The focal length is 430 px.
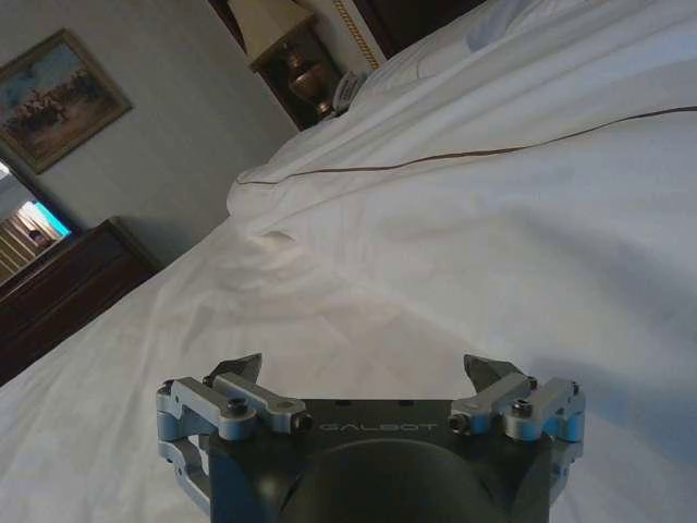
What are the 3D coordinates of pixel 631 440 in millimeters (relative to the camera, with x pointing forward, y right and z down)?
(184, 125, 77)

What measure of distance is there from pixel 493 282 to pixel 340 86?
208.2 centimetres

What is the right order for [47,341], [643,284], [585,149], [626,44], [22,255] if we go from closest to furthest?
[643,284], [585,149], [626,44], [47,341], [22,255]

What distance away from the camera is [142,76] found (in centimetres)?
299.7

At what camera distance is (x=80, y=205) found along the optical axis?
9.756 ft

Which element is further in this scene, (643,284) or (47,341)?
(47,341)

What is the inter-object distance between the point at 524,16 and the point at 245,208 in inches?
29.68

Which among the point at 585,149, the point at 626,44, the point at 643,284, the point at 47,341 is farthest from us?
the point at 47,341

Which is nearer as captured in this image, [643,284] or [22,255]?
[643,284]

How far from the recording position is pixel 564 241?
239 millimetres

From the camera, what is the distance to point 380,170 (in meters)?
0.512

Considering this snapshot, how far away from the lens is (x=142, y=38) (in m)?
2.961

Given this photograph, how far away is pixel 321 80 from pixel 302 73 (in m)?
0.105

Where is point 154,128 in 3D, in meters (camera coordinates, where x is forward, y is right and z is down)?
(3.075, -1.375, -0.995)

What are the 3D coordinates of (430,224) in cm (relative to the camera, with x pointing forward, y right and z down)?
(33.2, 6.8, -3.1)

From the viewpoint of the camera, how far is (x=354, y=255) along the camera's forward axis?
1.423 ft

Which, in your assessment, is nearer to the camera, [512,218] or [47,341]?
[512,218]

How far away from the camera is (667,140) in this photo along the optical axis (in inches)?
8.50

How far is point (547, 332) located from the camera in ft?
0.738

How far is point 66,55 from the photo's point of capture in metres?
2.812

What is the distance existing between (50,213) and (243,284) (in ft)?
9.330

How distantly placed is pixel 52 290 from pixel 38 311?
14.9 cm

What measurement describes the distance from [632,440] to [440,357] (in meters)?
0.134
